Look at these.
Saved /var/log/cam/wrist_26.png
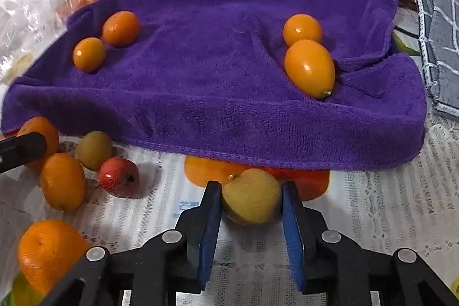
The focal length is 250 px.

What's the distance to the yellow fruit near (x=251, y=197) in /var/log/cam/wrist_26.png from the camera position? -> about 10.5 cm
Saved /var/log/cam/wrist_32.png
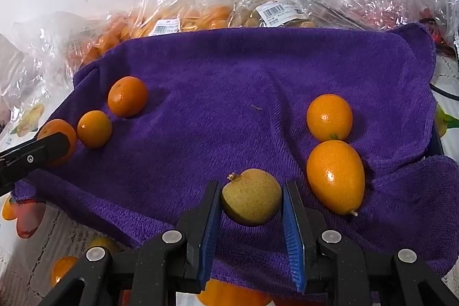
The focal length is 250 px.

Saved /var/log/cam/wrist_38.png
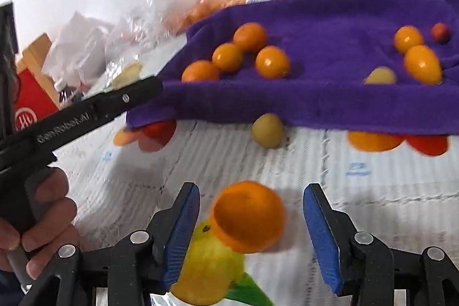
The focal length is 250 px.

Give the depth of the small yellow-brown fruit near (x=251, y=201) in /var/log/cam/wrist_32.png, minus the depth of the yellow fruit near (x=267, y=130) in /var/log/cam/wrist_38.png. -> -8.1 cm
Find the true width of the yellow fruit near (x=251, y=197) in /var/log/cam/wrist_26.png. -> about 2.6 cm
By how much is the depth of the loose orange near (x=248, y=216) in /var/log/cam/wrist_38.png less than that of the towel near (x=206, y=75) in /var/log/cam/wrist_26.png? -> 6.4 cm
